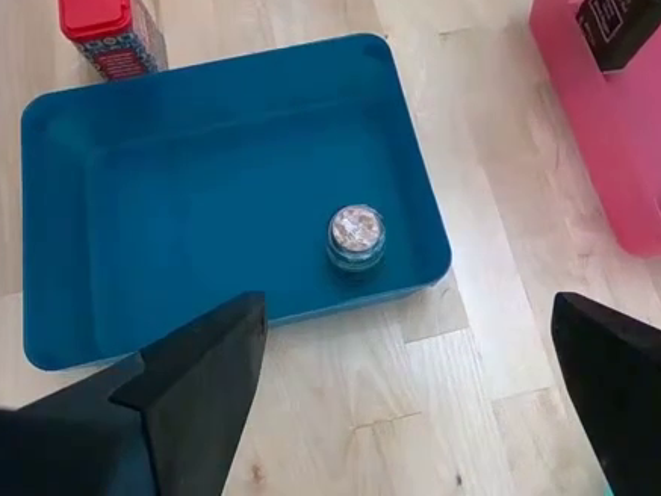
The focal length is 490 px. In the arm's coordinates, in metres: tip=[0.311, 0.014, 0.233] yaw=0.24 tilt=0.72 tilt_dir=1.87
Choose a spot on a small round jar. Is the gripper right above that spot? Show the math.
Small round jar: at (356, 226)
Going straight down, the gripper lands at: (398, 379)
Offset right in the picture ≈ -0.026 m
Offset up in the picture ≈ 0.088 m
Picture right, in the arm's axes = (cos(yaw), sin(yaw)) = (cos(0.24), sin(0.24)) = (0.971, 0.238)
Picture up, in the arm's axes = (-sin(yaw), cos(yaw)) = (-0.238, 0.971)
Move = offset right × picture right + offset up × picture up = -0.026 × (0.971, 0.238) + 0.088 × (-0.238, 0.971) = (-0.046, 0.079) m
Target = tip + move = (0.311, 0.014) + (-0.046, 0.079) = (0.265, 0.093) m
Length of the move = √((-0.046)² + 0.079²) = 0.091 m
Lined up (within 0.02 m)? 0.091 ≥ 0.02, so no
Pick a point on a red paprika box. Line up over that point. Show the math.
Red paprika box: at (108, 24)
Going straight down, the gripper lands at: (398, 379)
Offset right in the picture ≈ -0.195 m
Offset up in the picture ≈ 0.224 m
Picture right, in the arm's axes = (cos(yaw), sin(yaw)) = (cos(0.24), sin(0.24)) = (0.971, 0.238)
Picture up, in the arm's axes = (-sin(yaw), cos(yaw)) = (-0.238, 0.971)
Move = offset right × picture right + offset up × picture up = -0.195 × (0.971, 0.238) + 0.224 × (-0.238, 0.971) = (-0.243, 0.171) m
Target = tip + move = (0.311, 0.014) + (-0.243, 0.171) = (0.068, 0.185) m
Length of the move = √((-0.243)² + 0.171²) = 0.297 m
Lined up before the move (within 0.02 m)? 0.297 ≥ 0.02, so no
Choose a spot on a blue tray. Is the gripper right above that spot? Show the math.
Blue tray: at (195, 164)
Going straight down, the gripper lands at: (398, 379)
Offset right in the picture ≈ -0.157 m
Offset up in the picture ≈ 0.161 m
Picture right, in the arm's axes = (cos(yaw), sin(yaw)) = (cos(0.24), sin(0.24)) = (0.971, 0.238)
Picture up, in the arm's axes = (-sin(yaw), cos(yaw)) = (-0.238, 0.971)
Move = offset right × picture right + offset up × picture up = -0.157 × (0.971, 0.238) + 0.161 × (-0.238, 0.971) = (-0.191, 0.119) m
Target = tip + move = (0.311, 0.014) + (-0.191, 0.119) = (0.120, 0.133) m
Length of the move = √((-0.191)² + 0.119²) = 0.225 m
Lined up (within 0.02 m)? 0.225 ≥ 0.02, so no
